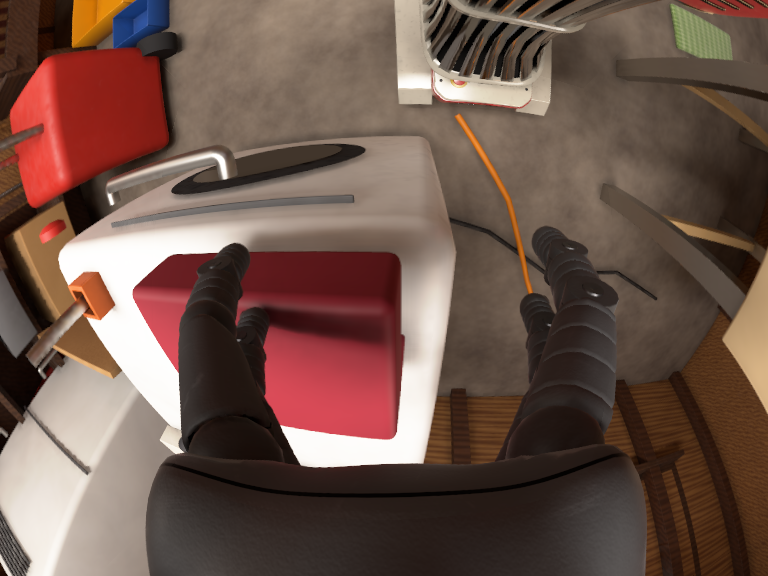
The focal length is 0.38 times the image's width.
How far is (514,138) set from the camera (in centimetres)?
88.9

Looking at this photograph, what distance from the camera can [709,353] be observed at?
1.19 metres

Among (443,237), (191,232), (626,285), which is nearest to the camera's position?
(443,237)

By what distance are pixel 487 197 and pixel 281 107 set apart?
33.36 inches

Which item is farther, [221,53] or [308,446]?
[221,53]

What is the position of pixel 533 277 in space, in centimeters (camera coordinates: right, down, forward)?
(67.0, -4.7, 120.6)

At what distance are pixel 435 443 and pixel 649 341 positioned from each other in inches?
60.42

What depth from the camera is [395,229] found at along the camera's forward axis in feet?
0.87

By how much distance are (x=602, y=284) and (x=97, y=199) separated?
2248 millimetres

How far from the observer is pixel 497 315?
1.35 m

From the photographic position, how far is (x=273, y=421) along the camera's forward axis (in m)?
0.09

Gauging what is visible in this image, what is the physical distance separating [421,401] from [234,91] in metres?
1.22

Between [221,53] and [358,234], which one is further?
[221,53]

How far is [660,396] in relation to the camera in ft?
4.72

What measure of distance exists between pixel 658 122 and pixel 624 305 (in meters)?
0.95

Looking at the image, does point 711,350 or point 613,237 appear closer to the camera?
point 613,237

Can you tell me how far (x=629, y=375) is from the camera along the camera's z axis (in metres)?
1.54

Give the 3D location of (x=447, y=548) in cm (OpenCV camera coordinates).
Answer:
(0.6, 2.6, 2.1)

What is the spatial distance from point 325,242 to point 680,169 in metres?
1.57

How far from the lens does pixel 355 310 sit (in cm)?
14.5

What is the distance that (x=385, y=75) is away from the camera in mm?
820

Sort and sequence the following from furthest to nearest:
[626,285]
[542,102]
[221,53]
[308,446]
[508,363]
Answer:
[508,363], [626,285], [221,53], [542,102], [308,446]

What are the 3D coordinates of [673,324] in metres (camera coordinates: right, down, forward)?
(1.879, 0.237, 1.246)
